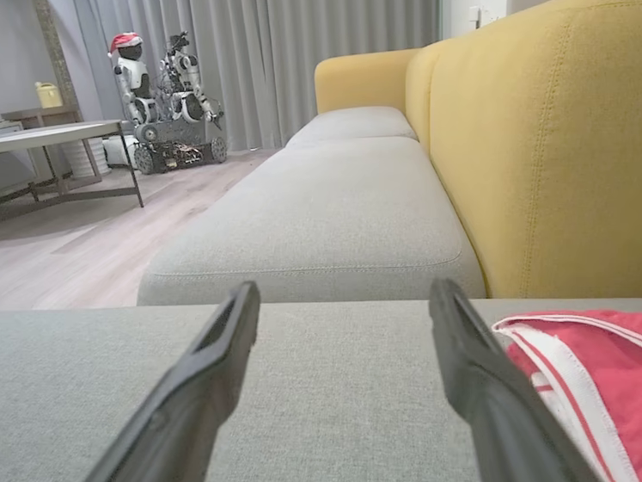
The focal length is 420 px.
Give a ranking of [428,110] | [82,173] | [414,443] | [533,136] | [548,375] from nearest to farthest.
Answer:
[548,375] → [414,443] → [533,136] → [428,110] → [82,173]

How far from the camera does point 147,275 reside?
2.299 ft

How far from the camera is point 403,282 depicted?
617 mm

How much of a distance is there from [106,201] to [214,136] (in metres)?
1.140

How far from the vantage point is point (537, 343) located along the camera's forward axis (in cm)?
24.7

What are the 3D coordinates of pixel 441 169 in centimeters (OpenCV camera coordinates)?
(31.8, -18.7, 111.4)

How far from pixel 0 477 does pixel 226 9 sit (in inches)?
154.24

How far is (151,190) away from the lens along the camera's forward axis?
277.4 cm

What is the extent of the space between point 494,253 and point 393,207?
0.224 meters

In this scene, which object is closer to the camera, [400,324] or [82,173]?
[400,324]

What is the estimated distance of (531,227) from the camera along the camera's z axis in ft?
1.748

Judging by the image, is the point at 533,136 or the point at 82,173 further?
the point at 82,173

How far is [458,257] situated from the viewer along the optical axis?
643 mm

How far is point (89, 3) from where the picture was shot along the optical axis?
11.952 ft

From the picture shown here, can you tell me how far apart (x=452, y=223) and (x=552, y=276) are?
22.9 cm

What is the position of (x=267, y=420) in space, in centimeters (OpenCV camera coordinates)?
(-3.7, 12.5, 29.0)

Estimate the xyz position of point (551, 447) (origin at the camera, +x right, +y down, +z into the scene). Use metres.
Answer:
(0.034, 0.031, 0.060)

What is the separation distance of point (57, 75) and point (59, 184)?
913mm

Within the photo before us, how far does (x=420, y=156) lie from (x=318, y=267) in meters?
0.747

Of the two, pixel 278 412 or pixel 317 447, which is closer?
pixel 317 447

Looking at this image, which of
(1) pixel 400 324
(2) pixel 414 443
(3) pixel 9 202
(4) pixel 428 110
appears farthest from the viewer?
(3) pixel 9 202

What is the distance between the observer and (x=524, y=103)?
0.509m

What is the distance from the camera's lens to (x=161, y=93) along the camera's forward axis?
3.520 m
